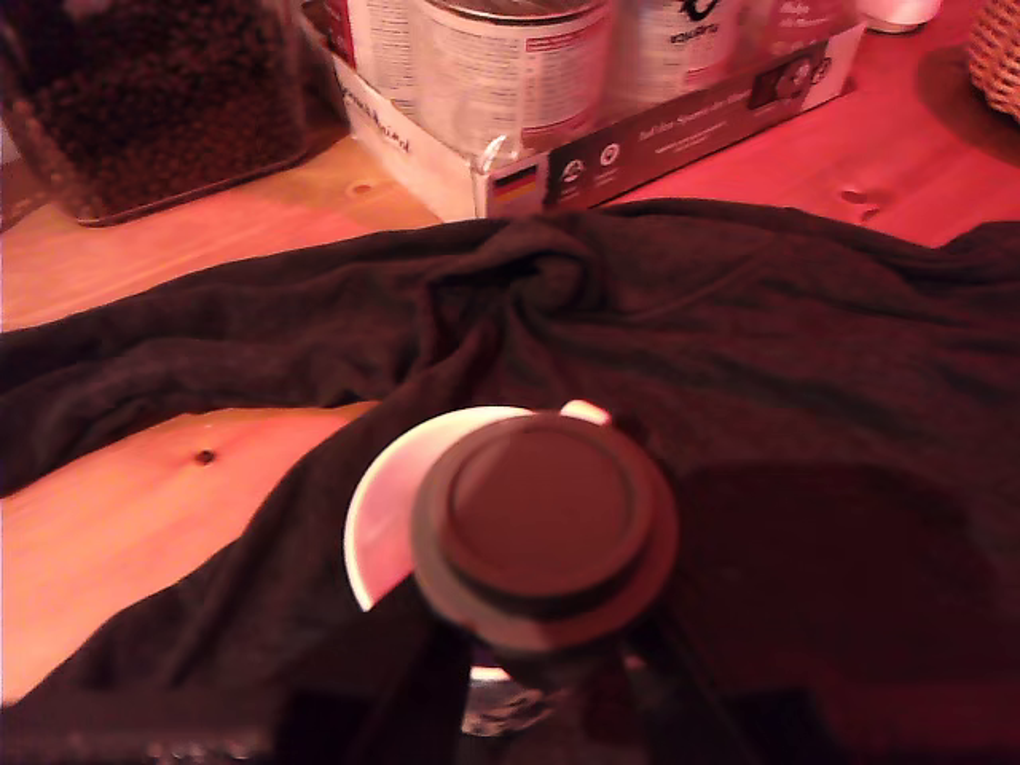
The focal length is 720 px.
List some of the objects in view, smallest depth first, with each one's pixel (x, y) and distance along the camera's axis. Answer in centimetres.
1. white object: [376, 549], 20.8 cm
2. black cloth garment: [831, 410], 32.1 cm
3. metal can: [501, 80], 32.5 cm
4. coffee bean container: [125, 109], 35.2 cm
5. metal can: [663, 50], 37.0 cm
6. metal can: [373, 37], 37.4 cm
7. cardboard tray: [595, 168], 38.9 cm

